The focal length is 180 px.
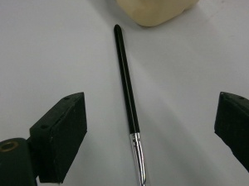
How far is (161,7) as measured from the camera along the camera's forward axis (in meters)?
0.15

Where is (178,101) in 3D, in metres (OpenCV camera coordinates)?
(0.043, 0.007, 0.144)

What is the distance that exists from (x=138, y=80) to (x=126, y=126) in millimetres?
40

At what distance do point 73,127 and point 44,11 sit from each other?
144mm

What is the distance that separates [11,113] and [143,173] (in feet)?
0.35

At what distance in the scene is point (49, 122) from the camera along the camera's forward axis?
0.229ft

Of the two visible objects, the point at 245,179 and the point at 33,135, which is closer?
the point at 33,135

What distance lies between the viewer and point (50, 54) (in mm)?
158

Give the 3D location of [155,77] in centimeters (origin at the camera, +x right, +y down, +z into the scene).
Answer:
(2.7, -1.3, 15.2)

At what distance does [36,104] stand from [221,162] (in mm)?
144

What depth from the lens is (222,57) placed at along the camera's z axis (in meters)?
0.16

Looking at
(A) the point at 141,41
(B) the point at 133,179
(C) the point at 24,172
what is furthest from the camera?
(A) the point at 141,41

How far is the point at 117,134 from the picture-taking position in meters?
0.13

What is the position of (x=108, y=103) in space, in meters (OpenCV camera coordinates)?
(-0.012, 0.008, 0.142)

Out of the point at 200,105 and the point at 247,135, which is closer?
the point at 247,135

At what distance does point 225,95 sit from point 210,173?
0.223ft

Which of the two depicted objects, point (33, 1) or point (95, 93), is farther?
point (33, 1)

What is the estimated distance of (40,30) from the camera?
169 millimetres

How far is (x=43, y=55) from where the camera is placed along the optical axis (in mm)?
158

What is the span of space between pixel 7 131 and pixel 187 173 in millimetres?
130

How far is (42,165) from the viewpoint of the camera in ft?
0.22

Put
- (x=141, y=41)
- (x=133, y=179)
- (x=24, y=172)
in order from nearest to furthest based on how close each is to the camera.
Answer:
(x=24, y=172) < (x=133, y=179) < (x=141, y=41)

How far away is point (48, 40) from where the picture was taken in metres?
0.16
